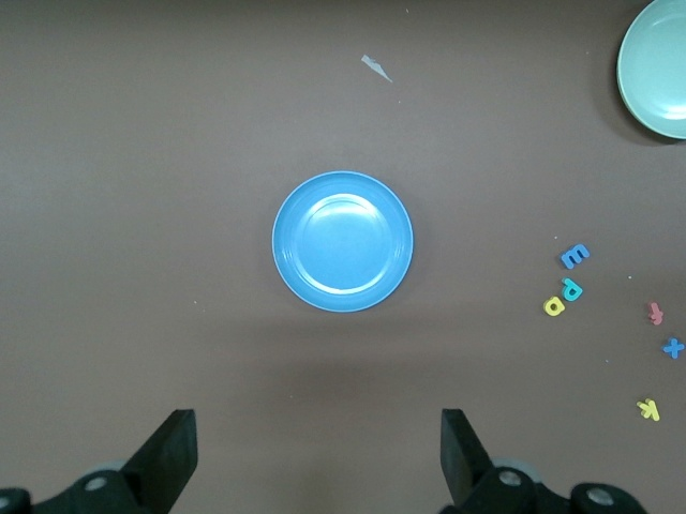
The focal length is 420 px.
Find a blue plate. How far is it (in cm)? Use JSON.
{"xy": [341, 238], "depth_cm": 59.6}
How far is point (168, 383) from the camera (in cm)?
62.6
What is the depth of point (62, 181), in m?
0.602
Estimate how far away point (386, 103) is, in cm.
58.5
